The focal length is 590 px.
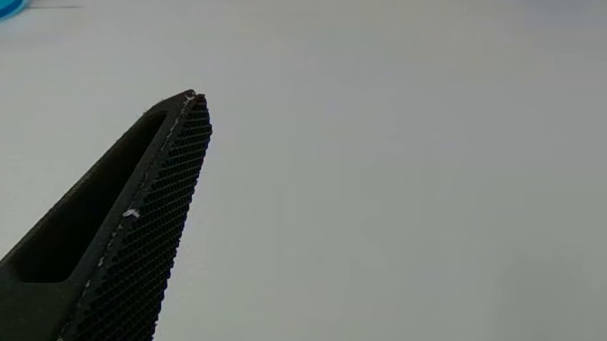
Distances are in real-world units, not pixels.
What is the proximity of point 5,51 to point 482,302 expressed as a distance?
38.1cm

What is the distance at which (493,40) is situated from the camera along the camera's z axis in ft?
1.310

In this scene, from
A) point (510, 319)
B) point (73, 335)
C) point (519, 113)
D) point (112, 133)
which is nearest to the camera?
point (73, 335)

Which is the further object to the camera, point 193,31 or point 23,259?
point 193,31

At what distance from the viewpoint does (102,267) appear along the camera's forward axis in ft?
0.280

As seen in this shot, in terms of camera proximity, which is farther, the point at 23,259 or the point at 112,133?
the point at 112,133

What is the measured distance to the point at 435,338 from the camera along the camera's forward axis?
0.237 metres

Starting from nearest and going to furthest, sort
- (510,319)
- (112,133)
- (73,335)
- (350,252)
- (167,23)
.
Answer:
(73,335) < (510,319) < (350,252) < (112,133) < (167,23)

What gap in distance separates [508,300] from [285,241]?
10.6cm

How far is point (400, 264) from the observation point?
267 mm

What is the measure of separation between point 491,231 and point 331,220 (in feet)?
0.253

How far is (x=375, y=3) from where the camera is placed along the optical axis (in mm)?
454

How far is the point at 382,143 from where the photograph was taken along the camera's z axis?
0.329 meters

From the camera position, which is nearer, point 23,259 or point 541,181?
point 23,259

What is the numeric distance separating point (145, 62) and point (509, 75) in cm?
24.7

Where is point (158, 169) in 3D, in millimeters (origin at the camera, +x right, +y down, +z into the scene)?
(-24, 0, 104)

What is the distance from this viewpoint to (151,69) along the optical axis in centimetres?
41.2

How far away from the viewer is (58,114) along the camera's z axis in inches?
15.05

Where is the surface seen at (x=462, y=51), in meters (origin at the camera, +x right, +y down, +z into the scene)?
(0.110, -0.082, 0.391)

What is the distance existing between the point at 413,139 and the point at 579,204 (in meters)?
0.096

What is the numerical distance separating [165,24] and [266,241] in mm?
240

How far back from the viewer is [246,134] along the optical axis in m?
0.349

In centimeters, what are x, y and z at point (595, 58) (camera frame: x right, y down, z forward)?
(19.8, -7.6, 37.0)
